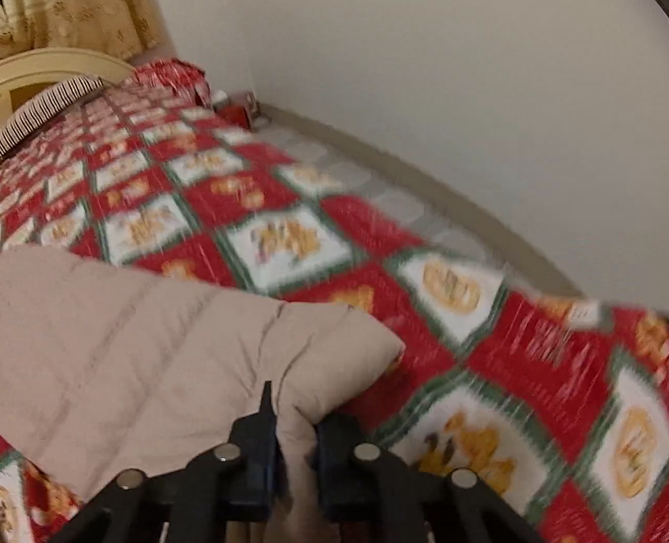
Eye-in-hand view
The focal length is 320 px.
**Question:** Distance from the point at (126, 70) to the point at (151, 321) in cm? No need to be exact. Write numbers in words.
**Answer:** One hundred sixty-seven centimetres

**Question:** Depth ordering question: the point at (367, 342) in front of the point at (126, 70) relative to the camera? Answer yes or no.
**Answer:** Yes

**Question:** Find the depth of the point at (50, 275). In cm, please. No need to be exact. Write numbers in words.
**Answer:** Nineteen centimetres

**Question:** Which has more distance from the camera: the point at (543, 407) or the point at (411, 83)?
**Answer:** The point at (411, 83)

**Question:** Is the gap between the camera and the point at (151, 321) smaller than 20 centimetres? Answer yes or no.
**Answer:** Yes

**Question:** How far does the camera sit from the point at (179, 326) in cm? No need to be exact. Write numbers in words.
**Answer:** Fifteen centimetres

